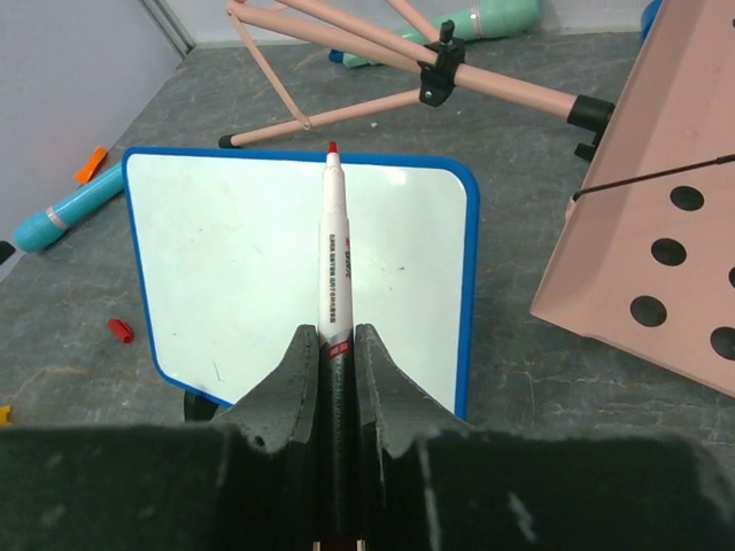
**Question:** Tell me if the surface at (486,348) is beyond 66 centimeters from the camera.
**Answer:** no

